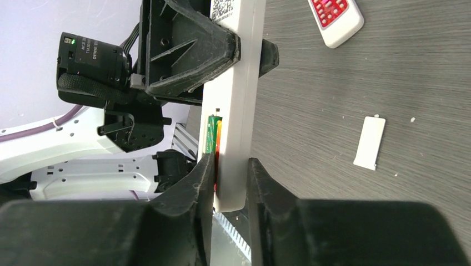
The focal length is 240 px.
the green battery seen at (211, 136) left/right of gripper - Left
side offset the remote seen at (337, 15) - Right by 13.9 cm
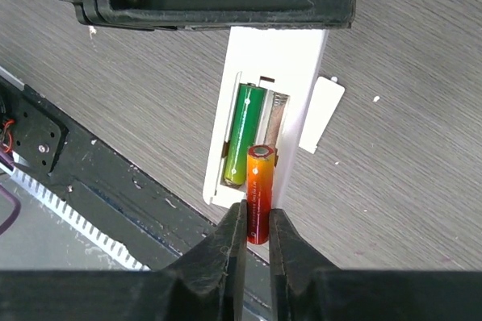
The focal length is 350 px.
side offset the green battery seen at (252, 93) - Left by 0.2 cm
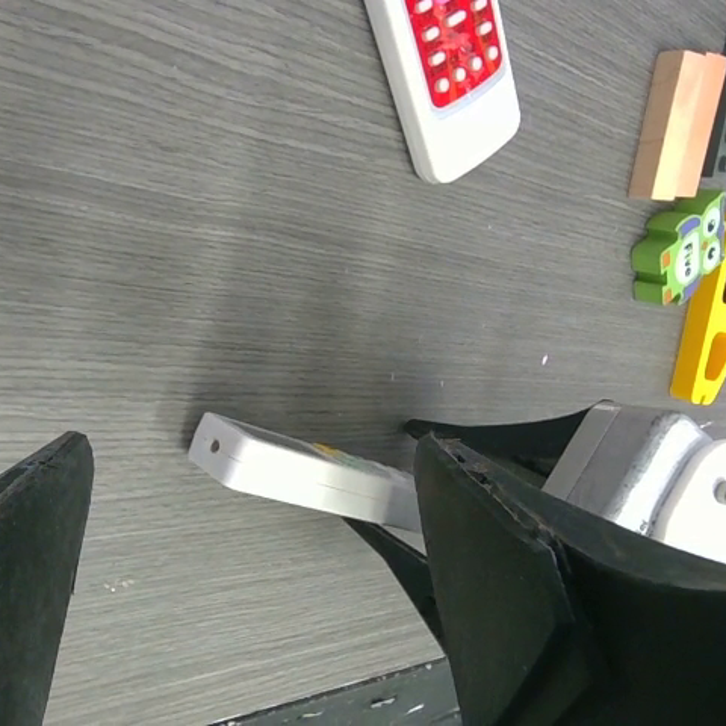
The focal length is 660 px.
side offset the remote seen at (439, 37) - Right by 6.4 cm
